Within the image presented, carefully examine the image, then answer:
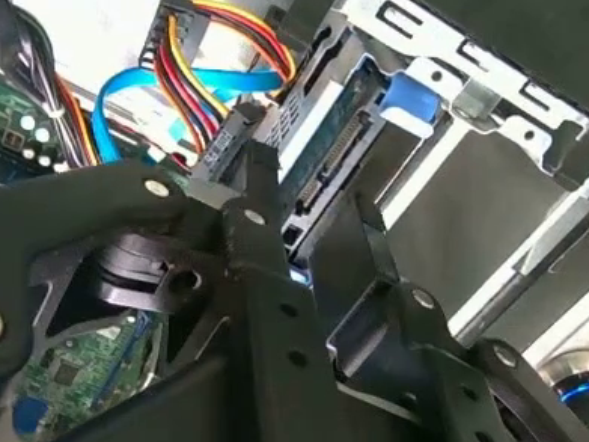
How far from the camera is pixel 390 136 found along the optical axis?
0.189 meters

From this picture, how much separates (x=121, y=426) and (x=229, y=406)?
0.050 feet

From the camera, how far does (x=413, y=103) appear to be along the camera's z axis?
0.576ft

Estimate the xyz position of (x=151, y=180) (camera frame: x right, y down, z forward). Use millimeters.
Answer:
(-26, -7, 109)

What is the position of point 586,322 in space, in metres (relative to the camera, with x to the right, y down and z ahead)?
(0.211, 0.073, 0.440)

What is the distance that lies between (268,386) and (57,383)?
0.400 meters

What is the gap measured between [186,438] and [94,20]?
0.292 meters

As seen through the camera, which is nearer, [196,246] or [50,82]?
[196,246]

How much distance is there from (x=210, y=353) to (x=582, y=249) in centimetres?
14.5

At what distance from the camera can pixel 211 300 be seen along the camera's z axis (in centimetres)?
10.2

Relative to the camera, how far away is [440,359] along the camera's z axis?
100 mm

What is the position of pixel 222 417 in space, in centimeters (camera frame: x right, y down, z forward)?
(-0.9, 2.5, 7.4)

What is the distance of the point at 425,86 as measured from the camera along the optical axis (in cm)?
17.8

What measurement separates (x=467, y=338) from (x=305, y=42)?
116mm

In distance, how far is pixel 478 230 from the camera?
25.7 cm

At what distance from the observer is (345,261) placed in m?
0.138

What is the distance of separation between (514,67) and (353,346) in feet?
0.297

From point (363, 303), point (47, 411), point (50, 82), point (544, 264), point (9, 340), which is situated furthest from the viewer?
point (47, 411)

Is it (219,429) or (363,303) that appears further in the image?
(363,303)

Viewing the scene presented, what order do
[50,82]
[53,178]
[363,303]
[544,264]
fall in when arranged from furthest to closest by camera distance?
[50,82] > [544,264] > [363,303] > [53,178]

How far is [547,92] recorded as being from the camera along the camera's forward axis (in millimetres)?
167

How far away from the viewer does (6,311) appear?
0.067 metres

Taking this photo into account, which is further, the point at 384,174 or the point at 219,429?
the point at 384,174
